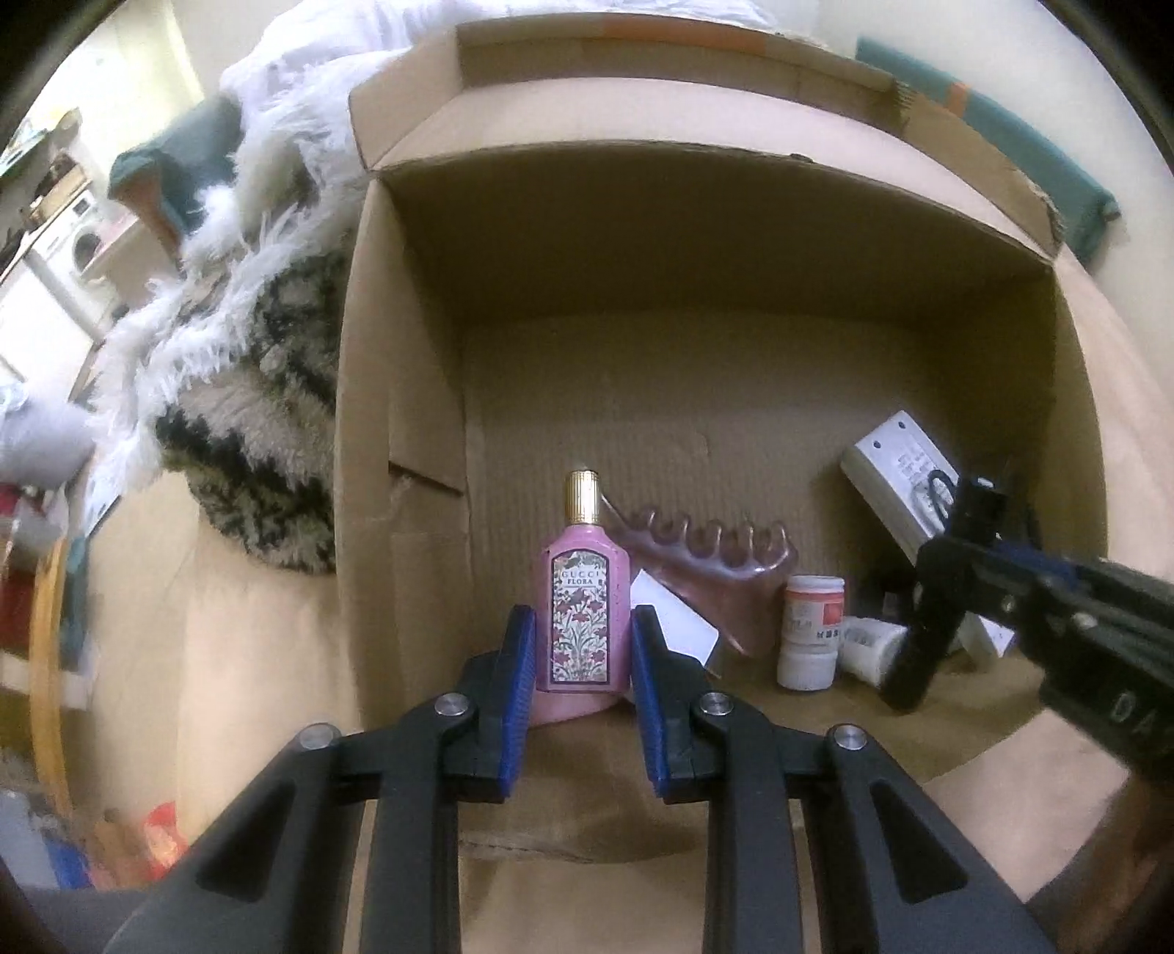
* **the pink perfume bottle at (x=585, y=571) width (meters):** 0.023
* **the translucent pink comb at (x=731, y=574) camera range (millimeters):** 182
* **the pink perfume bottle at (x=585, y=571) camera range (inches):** 4.6
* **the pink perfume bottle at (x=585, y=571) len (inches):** 2.4
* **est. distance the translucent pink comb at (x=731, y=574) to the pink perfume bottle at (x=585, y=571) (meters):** 0.092
